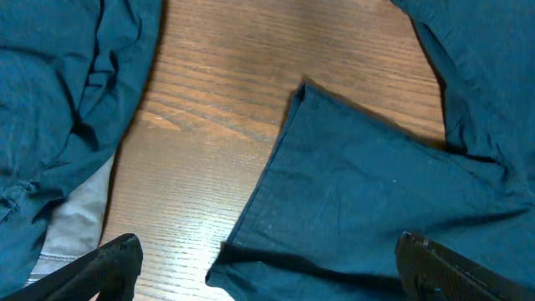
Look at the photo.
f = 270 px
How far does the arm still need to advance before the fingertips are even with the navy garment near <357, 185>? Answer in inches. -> ~7 in.
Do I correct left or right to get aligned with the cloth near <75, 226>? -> Left.
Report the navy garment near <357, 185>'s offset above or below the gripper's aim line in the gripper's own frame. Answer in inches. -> 4 in down.
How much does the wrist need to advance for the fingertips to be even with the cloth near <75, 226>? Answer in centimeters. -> ~12 cm.
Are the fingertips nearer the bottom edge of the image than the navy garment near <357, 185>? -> Yes.
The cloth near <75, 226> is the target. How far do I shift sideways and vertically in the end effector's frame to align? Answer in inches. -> 7 in left, 4 in down.
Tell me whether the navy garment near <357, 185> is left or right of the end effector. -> Right.
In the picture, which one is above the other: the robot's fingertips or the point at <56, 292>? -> The robot's fingertips.
